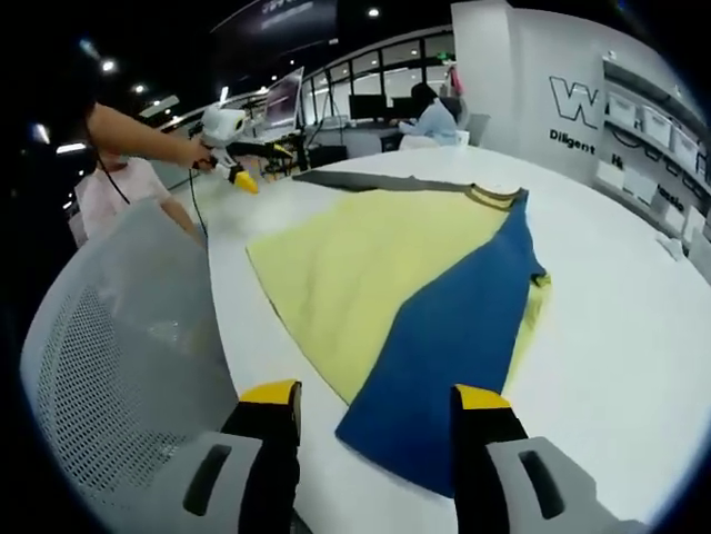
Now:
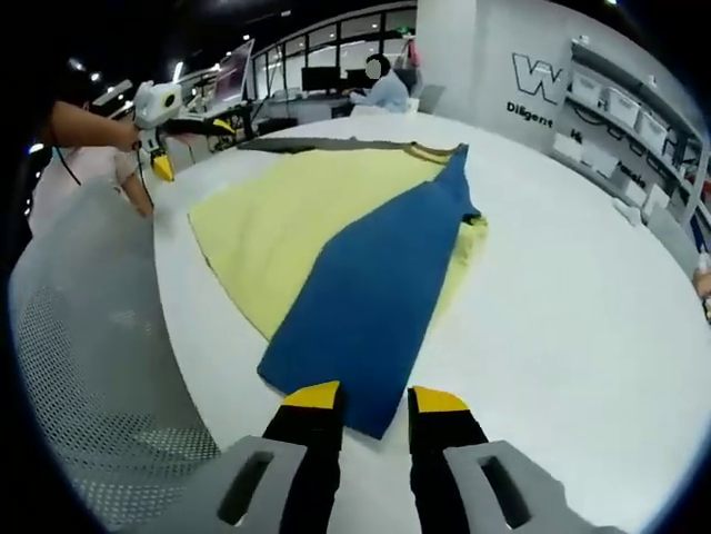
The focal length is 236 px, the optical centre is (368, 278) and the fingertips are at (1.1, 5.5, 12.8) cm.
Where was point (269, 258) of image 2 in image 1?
[343, 312]
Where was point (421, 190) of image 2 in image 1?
[487, 242]
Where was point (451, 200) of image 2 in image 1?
[517, 255]
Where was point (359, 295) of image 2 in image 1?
[438, 361]
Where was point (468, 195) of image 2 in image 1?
[532, 249]
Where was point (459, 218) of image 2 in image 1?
[527, 278]
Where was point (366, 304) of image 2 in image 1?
[445, 370]
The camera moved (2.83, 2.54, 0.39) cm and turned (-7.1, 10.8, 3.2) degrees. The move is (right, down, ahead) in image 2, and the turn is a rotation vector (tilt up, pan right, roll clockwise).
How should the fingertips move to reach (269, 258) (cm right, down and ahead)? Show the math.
In image 1: (343, 312)
Lens distortion: too large to triangulate
Estimated depth ≈ 19.6 cm
Right of the camera ≈ -8.8 cm
Down from the camera ≈ -1.8 cm
Offset = (right, down, depth) - fingertips = (-8.8, -1.8, 19.6) - (1.1, 5.5, 12.8) = (-9.9, -7.3, 6.8) cm
Is that point where the fingertips would close? no
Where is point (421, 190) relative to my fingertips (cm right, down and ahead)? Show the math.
In image 1: (487, 242)
Lens distortion: too large to triangulate
Estimated depth ≈ 23.5 cm
Right of the camera ≈ 5.7 cm
Down from the camera ≈ -9.4 cm
Offset = (right, down, depth) - fingertips = (5.7, -9.4, 23.5) - (1.1, 5.5, 12.8) = (4.6, -14.9, 10.7) cm
Is that point where the fingertips would close? no
